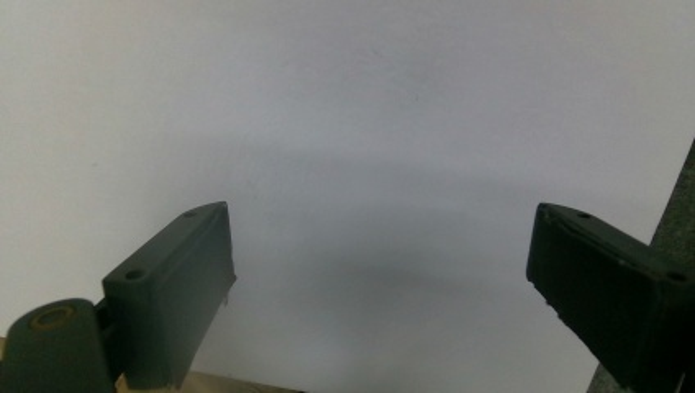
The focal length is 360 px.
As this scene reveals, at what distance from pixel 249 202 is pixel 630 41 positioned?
0.199m

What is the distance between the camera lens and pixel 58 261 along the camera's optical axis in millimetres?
181

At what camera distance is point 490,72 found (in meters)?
0.169

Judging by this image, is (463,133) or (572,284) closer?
(572,284)

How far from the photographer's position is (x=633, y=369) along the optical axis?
66 mm

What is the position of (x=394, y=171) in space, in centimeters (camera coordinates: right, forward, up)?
(2.4, 17.8, 1.2)

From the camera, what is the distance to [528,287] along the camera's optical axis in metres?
0.193

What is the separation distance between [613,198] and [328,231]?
0.149m

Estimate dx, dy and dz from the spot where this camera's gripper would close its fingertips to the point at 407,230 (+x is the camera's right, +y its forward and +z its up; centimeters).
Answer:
(2.2, 7.2, -1.1)

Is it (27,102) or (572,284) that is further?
(27,102)

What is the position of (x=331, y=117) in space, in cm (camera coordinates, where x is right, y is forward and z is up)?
(-0.7, 17.1, 3.8)

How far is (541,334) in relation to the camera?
0.200m

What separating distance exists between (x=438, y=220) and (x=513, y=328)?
0.079 meters

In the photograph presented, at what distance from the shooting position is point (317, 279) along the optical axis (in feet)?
0.618

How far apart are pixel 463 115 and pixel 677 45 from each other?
0.347 feet

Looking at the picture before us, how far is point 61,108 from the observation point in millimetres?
165

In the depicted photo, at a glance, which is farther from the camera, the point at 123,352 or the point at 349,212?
the point at 349,212

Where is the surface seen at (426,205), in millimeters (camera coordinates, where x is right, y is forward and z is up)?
(41, 182, -5)

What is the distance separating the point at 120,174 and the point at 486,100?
0.181 m

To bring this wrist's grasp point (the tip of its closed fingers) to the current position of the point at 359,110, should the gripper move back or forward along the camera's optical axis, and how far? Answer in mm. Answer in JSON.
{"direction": "forward", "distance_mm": 59}

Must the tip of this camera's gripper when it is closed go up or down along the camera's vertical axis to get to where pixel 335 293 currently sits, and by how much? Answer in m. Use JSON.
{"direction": "down", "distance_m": 0.046}

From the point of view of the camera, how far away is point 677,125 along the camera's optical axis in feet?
0.579

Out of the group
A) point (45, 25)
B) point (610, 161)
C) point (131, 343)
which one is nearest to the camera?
point (131, 343)

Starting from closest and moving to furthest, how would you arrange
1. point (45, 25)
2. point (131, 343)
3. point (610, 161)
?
point (131, 343) < point (45, 25) < point (610, 161)

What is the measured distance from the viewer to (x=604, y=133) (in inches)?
6.96

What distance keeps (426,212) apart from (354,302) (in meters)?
0.062

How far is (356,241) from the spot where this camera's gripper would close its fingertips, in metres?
0.074
